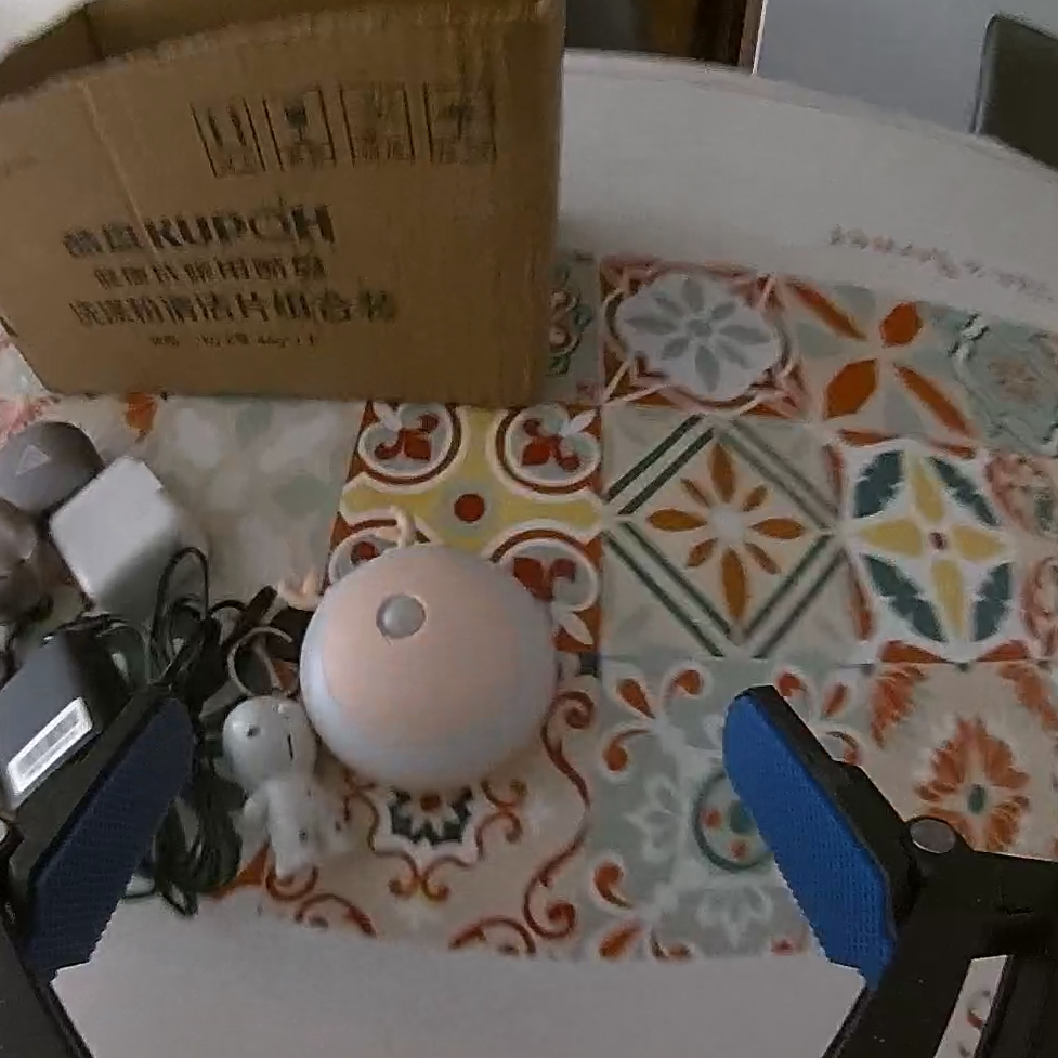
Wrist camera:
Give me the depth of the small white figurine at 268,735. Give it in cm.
16.3 centimetres.

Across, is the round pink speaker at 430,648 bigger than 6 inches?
No.

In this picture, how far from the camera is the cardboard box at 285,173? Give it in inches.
6.4 inches.

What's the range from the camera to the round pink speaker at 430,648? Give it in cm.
16.6 centimetres.

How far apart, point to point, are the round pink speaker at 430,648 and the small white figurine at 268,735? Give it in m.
0.049 metres.

